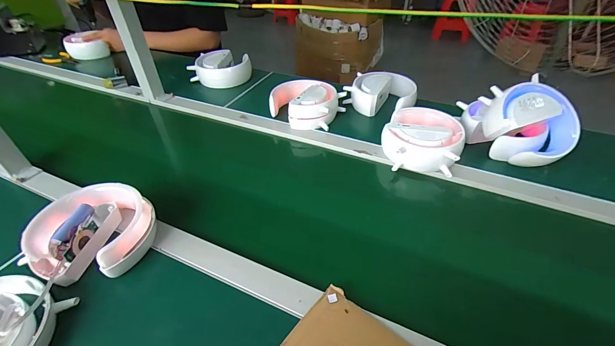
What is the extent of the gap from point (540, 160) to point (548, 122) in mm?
101

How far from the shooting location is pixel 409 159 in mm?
554

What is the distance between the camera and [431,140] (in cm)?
54.6

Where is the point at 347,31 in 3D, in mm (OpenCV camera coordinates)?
(279, -993, 2086)

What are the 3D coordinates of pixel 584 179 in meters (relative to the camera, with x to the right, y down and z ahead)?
(0.531, 0.012, 0.570)

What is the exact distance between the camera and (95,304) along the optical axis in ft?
1.234

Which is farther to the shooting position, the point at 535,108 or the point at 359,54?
the point at 359,54

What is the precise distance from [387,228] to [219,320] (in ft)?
1.052

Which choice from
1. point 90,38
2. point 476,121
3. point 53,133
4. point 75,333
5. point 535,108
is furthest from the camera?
point 90,38

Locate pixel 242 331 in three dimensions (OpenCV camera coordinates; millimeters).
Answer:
(-96, 234, 438)

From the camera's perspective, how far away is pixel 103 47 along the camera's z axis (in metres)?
1.159

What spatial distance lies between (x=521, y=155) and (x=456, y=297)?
12.54 inches

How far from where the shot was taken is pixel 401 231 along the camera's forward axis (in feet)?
1.781

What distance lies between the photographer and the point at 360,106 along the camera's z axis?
2.391 feet

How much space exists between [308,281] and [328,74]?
2073 mm

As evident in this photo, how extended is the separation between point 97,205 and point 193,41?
2.788 ft

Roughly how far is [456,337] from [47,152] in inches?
30.65

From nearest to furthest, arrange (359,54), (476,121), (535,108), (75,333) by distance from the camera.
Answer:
(75,333) < (535,108) < (476,121) < (359,54)

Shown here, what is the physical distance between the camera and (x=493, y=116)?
0.562 m

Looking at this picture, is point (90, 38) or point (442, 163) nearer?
point (442, 163)

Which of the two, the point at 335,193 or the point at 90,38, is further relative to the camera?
the point at 90,38

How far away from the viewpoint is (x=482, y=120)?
0.584m

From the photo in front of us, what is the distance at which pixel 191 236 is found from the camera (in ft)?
1.506
